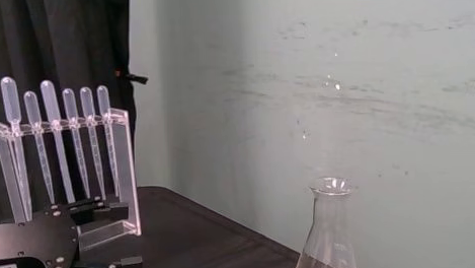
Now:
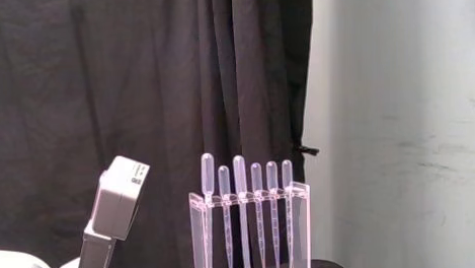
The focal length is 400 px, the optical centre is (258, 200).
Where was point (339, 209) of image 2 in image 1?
[174, 138]
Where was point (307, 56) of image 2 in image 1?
out of view
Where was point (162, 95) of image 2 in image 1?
out of view
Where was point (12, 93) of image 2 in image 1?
out of view
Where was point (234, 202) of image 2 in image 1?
[47, 130]
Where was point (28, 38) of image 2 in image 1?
out of view
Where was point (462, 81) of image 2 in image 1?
[273, 14]
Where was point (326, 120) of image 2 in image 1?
[154, 47]
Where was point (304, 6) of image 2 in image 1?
out of view
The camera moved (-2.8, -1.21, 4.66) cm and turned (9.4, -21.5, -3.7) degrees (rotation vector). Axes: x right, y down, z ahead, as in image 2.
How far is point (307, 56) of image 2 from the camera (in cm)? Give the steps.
Match in image 1: out of view, so can't triangulate
Estimated depth ≈ 110.6 cm
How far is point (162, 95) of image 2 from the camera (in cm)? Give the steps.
Match in image 1: out of view, so can't triangulate
Estimated depth ≈ 109.4 cm
